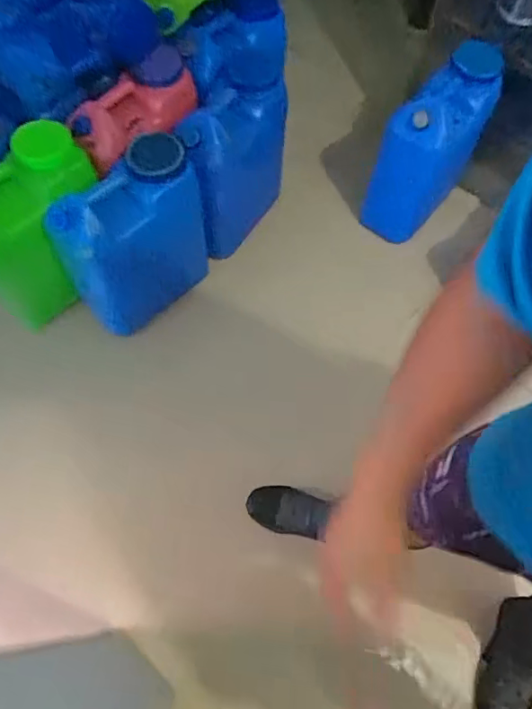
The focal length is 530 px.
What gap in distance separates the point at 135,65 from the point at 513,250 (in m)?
1.11

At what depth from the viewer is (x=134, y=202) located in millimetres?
1128

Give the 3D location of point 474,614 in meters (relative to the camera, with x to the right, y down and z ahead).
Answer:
(0.433, 0.542, 1.100)

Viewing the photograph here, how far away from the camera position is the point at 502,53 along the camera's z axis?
1.20 meters

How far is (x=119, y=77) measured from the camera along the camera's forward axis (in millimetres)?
1168

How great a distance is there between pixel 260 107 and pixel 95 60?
35.8 cm

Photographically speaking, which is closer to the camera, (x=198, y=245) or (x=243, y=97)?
(x=243, y=97)

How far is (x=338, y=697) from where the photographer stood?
136.3 cm

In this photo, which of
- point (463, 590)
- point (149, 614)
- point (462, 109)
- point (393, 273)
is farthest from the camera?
point (393, 273)

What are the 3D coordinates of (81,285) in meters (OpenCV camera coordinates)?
(-0.433, -0.161, 1.239)

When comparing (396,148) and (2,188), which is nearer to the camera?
(2,188)

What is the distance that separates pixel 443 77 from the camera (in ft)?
3.95

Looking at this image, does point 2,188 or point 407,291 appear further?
point 407,291

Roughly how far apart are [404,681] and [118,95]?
1586 mm

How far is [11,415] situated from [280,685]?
1.00 meters

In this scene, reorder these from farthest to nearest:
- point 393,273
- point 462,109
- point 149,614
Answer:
point 393,273, point 149,614, point 462,109

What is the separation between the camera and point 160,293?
1327mm

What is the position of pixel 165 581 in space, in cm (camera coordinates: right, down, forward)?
(-27.5, 62.2, 144.9)

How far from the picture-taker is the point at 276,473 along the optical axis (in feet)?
4.97

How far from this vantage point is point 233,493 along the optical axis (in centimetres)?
150.4

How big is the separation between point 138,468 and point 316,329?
648 millimetres

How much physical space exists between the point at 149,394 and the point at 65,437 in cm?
25.8

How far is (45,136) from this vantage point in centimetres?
108.7
